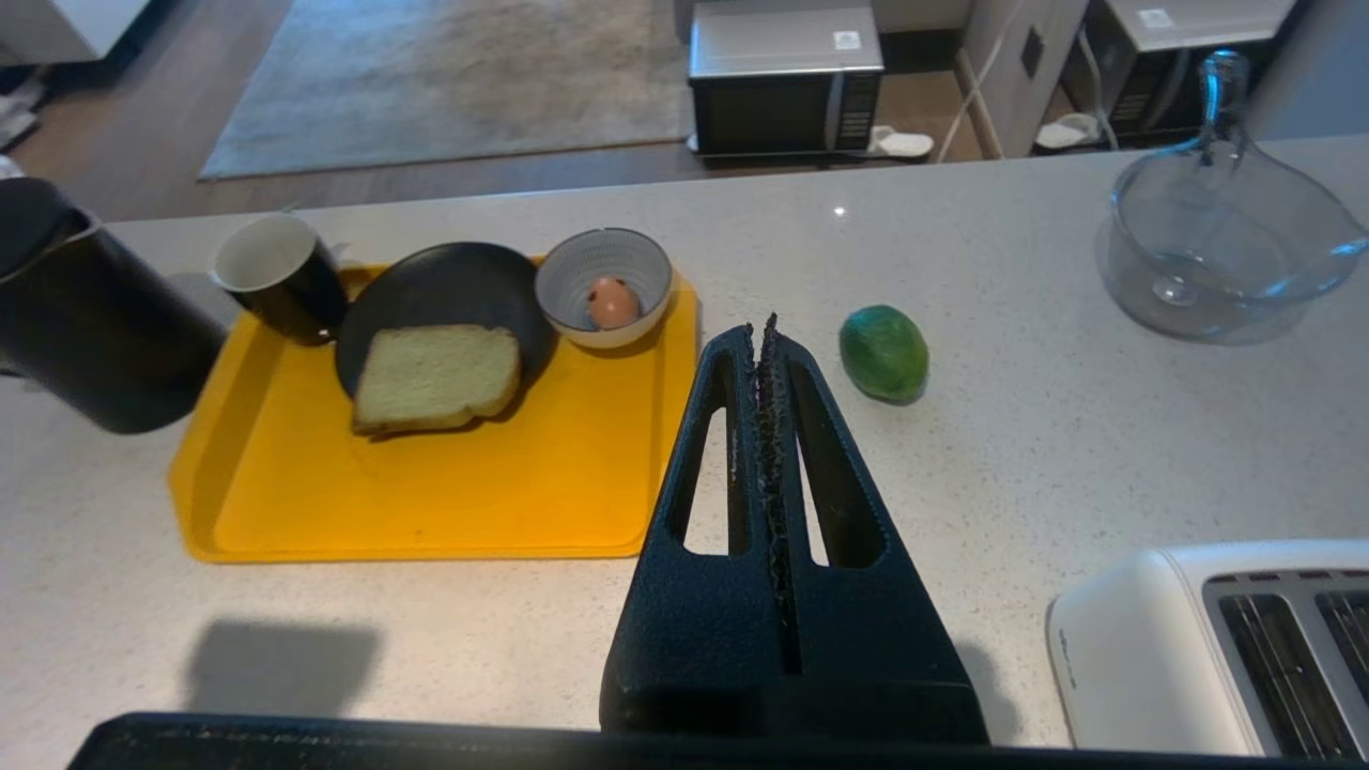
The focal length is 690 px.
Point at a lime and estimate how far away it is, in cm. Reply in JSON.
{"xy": [886, 356], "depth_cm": 53.4}
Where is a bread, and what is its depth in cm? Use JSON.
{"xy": [440, 372], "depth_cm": 58.2}
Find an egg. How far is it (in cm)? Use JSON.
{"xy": [615, 308], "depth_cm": 59.2}
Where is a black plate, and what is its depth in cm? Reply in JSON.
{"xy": [463, 281], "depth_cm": 65.7}
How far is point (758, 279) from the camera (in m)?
0.654
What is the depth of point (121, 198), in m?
2.153
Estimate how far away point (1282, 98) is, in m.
0.927
